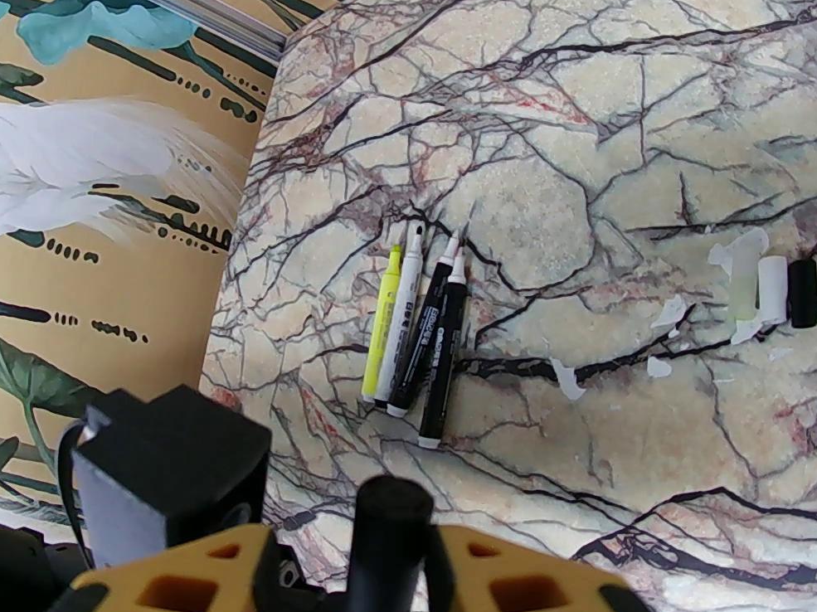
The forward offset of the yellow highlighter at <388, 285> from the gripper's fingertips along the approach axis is 0.30 meters.
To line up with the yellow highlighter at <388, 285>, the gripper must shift right.
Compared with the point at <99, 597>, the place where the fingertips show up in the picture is higher.
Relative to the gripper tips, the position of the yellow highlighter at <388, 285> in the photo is higher.
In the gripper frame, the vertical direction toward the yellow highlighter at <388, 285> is down.
